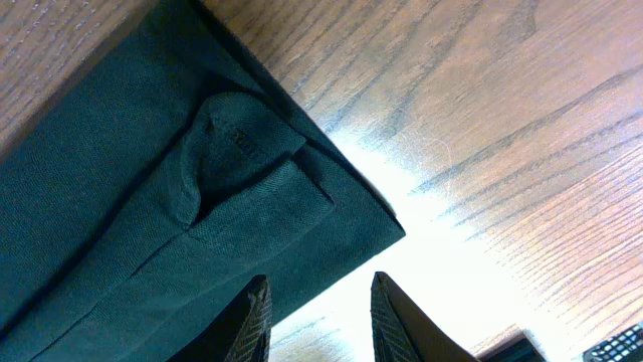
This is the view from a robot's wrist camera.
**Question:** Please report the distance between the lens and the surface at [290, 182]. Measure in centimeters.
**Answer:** 16.2 cm from the camera.

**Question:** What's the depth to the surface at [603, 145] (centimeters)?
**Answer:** Around 18.2 cm.

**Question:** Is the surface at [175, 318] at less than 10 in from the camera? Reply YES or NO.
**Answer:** YES

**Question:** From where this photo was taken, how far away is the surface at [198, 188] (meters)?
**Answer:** Depth: 0.157 m.

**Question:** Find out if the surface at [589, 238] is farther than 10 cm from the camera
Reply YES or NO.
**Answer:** YES

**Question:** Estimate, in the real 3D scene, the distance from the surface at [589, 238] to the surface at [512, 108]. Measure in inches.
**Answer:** About 4.7 in.

